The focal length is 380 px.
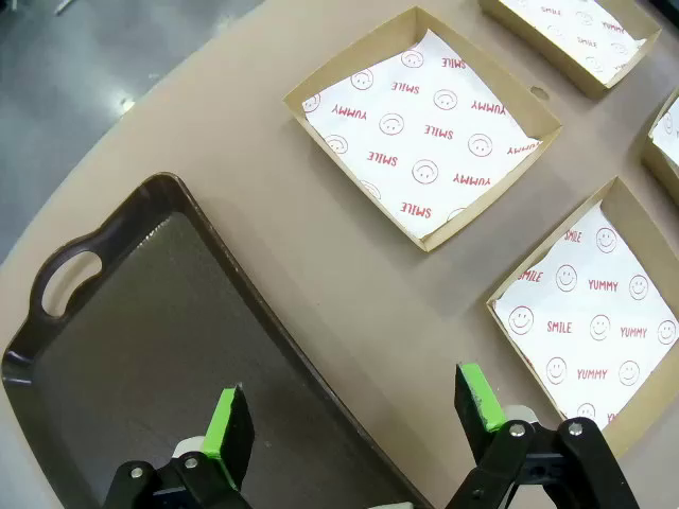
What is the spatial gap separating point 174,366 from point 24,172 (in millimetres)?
1577

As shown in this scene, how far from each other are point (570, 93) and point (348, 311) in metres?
0.244

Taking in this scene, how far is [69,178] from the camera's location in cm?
30.7

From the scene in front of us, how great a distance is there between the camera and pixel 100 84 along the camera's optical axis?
1.169 m

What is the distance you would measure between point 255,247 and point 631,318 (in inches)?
10.91

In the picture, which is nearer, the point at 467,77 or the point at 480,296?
the point at 480,296

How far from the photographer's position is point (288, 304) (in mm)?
254

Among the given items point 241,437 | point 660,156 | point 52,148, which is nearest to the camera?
point 241,437

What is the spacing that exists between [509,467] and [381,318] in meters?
0.160

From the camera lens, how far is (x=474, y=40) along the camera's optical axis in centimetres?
26.7

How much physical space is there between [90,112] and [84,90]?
15.0 centimetres

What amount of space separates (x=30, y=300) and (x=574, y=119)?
0.485 metres

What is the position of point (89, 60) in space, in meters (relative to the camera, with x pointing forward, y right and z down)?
(1.208, -1.039, -0.830)

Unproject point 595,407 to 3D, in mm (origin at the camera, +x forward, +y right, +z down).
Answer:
(210, 179, 103)

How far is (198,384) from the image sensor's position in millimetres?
250

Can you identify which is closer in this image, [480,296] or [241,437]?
[241,437]

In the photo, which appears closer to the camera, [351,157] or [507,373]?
[507,373]

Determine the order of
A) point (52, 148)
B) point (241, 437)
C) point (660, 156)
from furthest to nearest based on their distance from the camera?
point (52, 148) > point (660, 156) > point (241, 437)

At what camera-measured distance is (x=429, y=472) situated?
0.728 feet

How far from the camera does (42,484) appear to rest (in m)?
0.262

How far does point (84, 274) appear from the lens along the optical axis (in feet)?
0.919

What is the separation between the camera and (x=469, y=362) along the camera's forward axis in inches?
9.08

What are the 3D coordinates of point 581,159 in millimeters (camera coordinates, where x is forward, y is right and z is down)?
(239, 181, -74)
